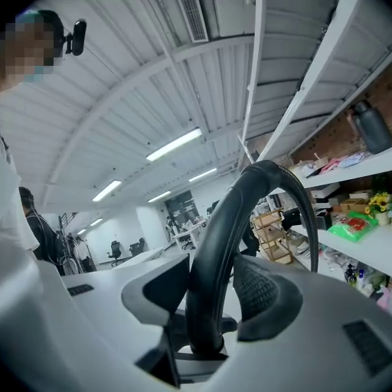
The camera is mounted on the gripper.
line length the spot at pixel 123,151 to the spot at pixel 145,104 (m) = 1.16
the spot at pixel 197,165 z distance from camera (m) = 4.44
the spot at pixel 199,202 distance to camera (m) = 5.11
the spot at pixel 123,151/the spot at pixel 132,159 farther from lens = spot at pixel 132,159
straight-line distance the spot at pixel 162,142 to the spot at pixel 199,202 (m) = 3.17
distant one of the spot at pixel 145,104, the spot at pixel 222,139 = spot at pixel 222,139
